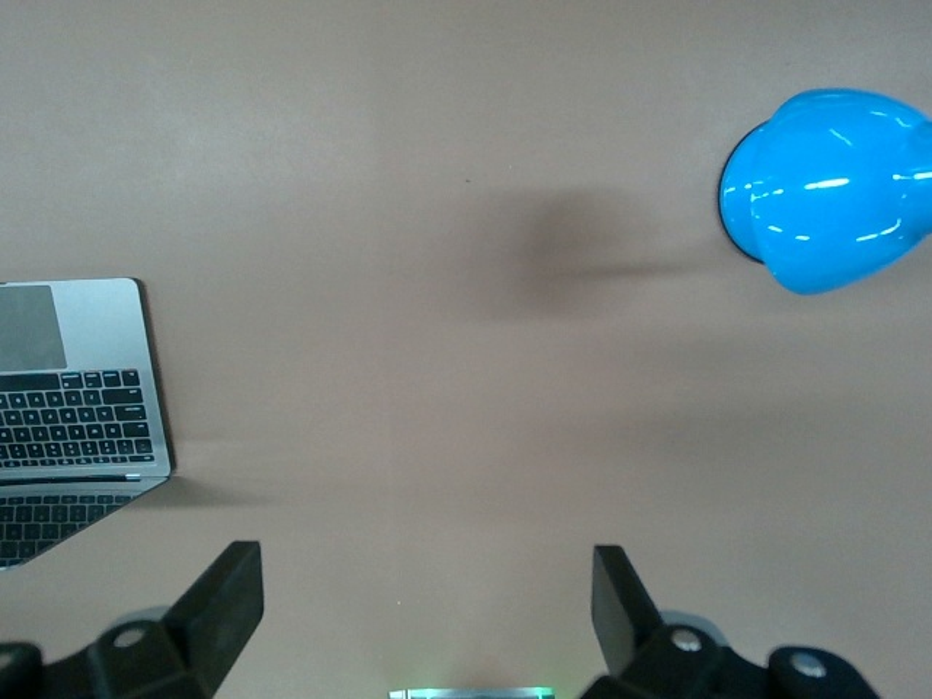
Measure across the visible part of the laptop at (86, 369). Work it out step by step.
Physical size ≈ 24.3 cm
Edges: (86, 280), (86, 526)
Size in the image = 526 - 280 = 246 px
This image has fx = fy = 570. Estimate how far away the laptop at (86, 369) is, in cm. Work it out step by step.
Depth = focal length * physical size / size in the image = 570 * 24.3 / 246 = 56.3 cm
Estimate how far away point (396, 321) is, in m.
0.56
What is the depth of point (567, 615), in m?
0.64
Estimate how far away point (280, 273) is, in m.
0.55
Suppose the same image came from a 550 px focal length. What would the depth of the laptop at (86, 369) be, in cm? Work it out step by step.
Depth = focal length * physical size / size in the image = 550 * 24.3 / 246 = 54.3 cm
